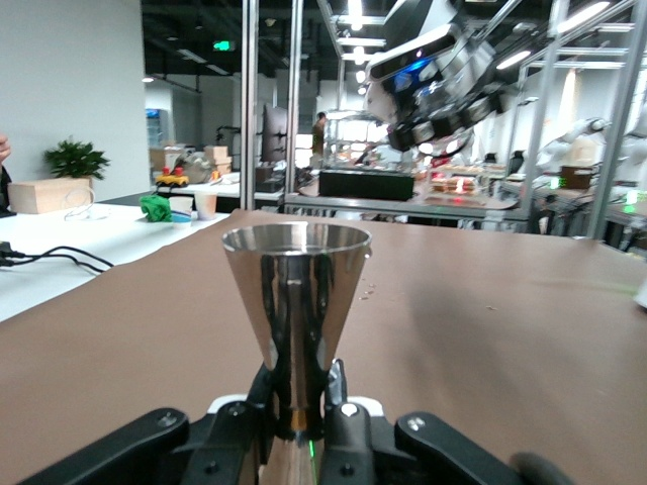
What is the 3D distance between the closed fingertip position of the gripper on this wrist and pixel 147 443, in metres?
0.074

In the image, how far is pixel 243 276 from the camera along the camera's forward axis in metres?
0.107

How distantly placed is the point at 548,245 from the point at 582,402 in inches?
33.42

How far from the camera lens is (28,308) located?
54.5 cm

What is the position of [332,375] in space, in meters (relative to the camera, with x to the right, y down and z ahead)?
(0.002, 0.047, 0.145)

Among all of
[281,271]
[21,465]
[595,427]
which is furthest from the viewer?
[595,427]

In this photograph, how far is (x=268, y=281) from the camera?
10.3cm

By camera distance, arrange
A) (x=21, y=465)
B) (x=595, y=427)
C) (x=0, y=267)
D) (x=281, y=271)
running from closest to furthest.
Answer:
(x=281, y=271) < (x=21, y=465) < (x=595, y=427) < (x=0, y=267)

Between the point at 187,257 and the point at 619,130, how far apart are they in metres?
1.286

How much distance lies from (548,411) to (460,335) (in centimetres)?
16.2

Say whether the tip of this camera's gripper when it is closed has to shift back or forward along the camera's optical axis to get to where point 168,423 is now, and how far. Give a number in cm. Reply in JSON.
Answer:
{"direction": "back", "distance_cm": 5.5}

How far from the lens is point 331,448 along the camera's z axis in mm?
95

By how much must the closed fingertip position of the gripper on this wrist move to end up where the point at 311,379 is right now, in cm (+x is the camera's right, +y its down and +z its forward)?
(0.6, -2.2, -4.5)

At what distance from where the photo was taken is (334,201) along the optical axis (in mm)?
1882

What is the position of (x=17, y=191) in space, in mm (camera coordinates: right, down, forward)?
(-955, -171, 1201)

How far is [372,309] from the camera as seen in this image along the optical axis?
2.022ft

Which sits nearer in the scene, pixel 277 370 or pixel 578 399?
pixel 277 370

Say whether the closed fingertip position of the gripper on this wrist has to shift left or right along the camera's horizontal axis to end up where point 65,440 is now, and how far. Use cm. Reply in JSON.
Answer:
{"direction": "left", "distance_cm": 20.4}

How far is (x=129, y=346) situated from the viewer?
46.7cm

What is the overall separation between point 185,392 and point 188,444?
31.0 cm

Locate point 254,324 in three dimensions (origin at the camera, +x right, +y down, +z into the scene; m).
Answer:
(-0.021, 0.023, 0.115)

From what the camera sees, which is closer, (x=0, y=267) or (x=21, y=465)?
(x=21, y=465)

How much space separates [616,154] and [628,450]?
1149 mm

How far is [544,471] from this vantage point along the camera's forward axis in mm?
251

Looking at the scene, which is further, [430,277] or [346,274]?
[430,277]

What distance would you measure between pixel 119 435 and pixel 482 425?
35.1 centimetres

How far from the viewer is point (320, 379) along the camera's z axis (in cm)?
12.2
